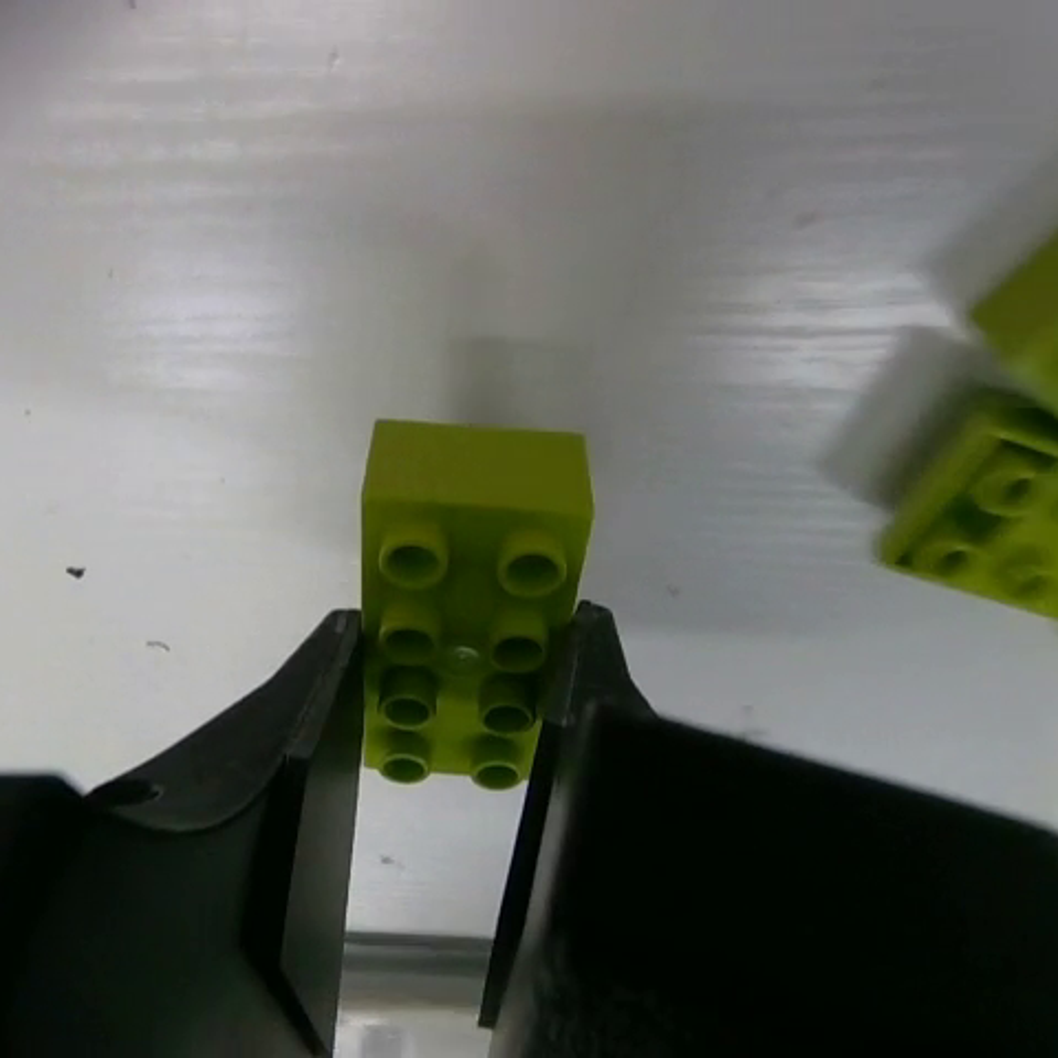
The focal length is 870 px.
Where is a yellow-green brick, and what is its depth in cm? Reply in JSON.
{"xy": [477, 516], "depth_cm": 12.3}
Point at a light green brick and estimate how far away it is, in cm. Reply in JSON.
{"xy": [1021, 519], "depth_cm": 14.5}
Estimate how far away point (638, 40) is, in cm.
12.1
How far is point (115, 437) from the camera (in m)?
0.170
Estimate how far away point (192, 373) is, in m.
0.160
